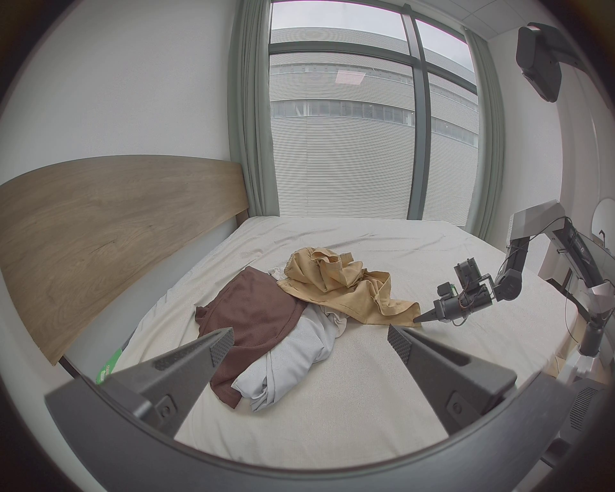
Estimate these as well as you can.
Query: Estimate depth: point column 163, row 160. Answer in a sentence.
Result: It's 47.7 centimeters away.
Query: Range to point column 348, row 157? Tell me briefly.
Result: Looks like 133.2 centimeters.
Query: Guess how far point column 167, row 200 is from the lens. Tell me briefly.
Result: About 52.0 centimeters.
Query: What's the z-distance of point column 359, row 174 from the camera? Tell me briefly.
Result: Depth: 138.8 centimeters.
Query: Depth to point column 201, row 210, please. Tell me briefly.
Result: Estimated at 74.6 centimeters.
